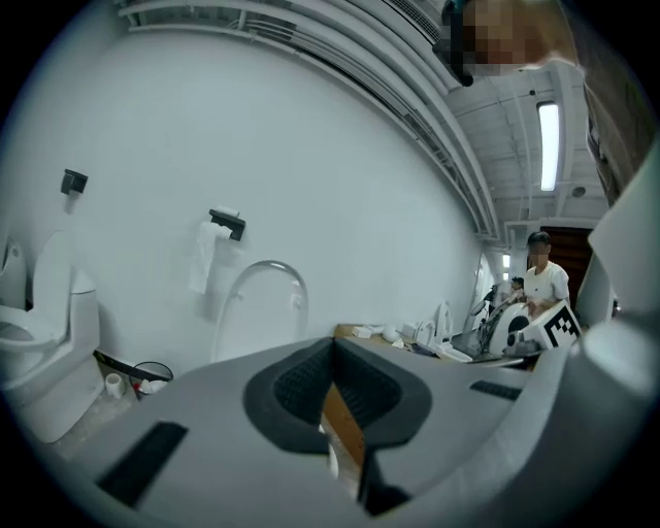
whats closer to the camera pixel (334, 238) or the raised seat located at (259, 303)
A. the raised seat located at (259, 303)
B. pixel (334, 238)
A
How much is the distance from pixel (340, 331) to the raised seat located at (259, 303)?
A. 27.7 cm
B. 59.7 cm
B
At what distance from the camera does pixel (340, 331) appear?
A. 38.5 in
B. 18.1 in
A
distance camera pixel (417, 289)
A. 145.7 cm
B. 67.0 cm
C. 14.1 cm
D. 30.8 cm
A
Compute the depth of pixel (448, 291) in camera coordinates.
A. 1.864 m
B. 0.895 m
A
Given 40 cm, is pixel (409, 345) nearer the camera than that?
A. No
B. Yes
A
